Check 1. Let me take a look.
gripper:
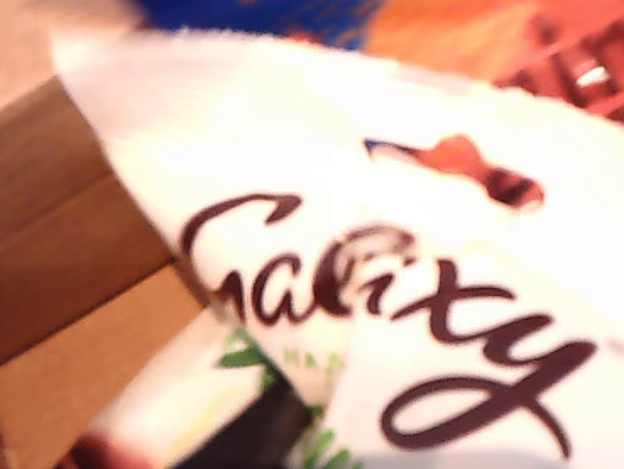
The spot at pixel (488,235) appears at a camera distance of 92 mm.
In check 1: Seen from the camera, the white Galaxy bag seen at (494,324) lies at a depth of 87 mm.
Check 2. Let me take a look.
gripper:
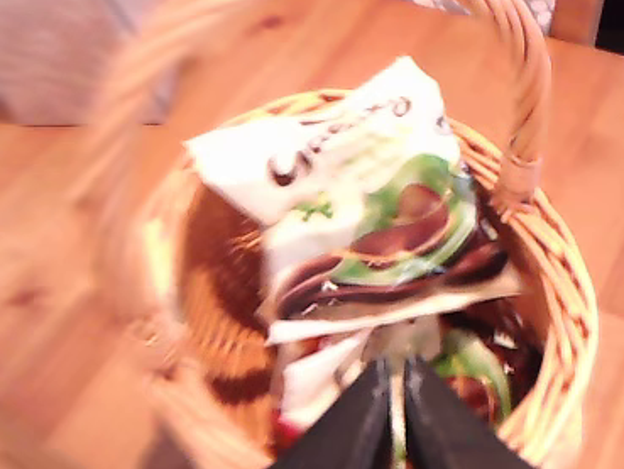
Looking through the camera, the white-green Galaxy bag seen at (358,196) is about 326 mm away.
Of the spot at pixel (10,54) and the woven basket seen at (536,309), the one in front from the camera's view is the woven basket seen at (536,309).
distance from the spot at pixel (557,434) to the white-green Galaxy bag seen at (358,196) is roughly 124 mm
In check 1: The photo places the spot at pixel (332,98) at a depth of 104 mm.
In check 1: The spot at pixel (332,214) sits 99 mm from the camera.
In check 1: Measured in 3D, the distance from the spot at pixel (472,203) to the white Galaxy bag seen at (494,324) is 16 mm.
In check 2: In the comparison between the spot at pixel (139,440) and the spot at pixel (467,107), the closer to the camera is the spot at pixel (139,440).
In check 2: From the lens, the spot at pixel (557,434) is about 267 mm away.
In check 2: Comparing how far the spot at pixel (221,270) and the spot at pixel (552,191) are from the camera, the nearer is the spot at pixel (221,270).
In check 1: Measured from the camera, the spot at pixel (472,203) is 94 mm away.
